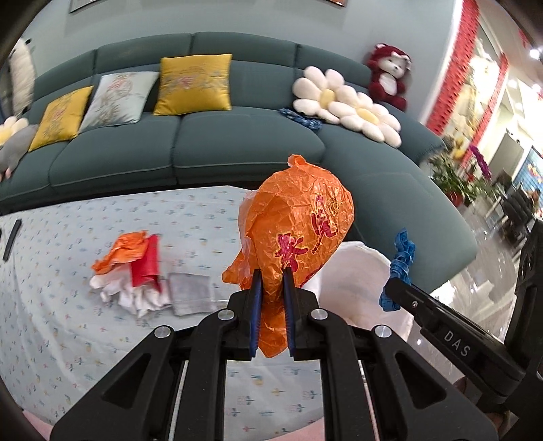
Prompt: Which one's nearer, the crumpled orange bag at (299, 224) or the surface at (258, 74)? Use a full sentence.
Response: Depth-wise, of the crumpled orange bag at (299, 224) and the surface at (258, 74), the nearer is the crumpled orange bag at (299, 224).

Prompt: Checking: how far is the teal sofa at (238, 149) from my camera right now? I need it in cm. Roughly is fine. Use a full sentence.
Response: Along the camera's viewing axis, the teal sofa at (238, 149) is 84 cm out.

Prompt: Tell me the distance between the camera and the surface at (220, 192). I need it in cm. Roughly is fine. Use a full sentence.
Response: The depth at the surface at (220, 192) is 51 cm.

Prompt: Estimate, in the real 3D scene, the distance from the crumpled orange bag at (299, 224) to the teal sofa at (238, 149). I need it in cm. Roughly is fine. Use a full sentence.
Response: The distance of the crumpled orange bag at (299, 224) from the teal sofa at (238, 149) is about 79 cm.

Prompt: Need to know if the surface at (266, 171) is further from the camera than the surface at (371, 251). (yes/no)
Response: yes

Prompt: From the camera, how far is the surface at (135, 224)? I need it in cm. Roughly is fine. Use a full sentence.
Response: Seen from the camera, the surface at (135, 224) lies at a depth of 39 cm.

